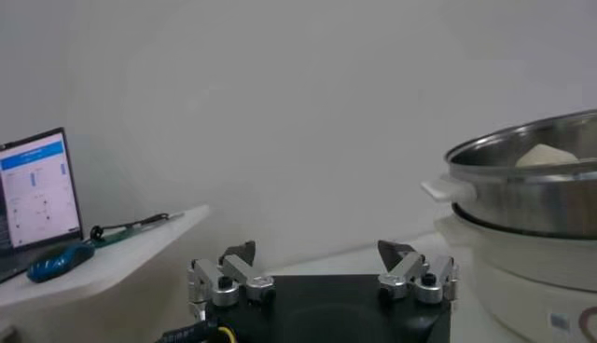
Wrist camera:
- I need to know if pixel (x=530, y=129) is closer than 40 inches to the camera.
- yes
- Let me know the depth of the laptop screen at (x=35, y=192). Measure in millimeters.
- ~677 millimeters
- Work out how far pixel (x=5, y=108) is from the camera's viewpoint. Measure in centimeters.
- ~82.5 centimeters
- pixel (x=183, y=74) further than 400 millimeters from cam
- yes
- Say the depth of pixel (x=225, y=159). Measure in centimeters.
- ~76.5 centimeters
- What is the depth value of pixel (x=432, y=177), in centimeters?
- ~70.3 centimeters
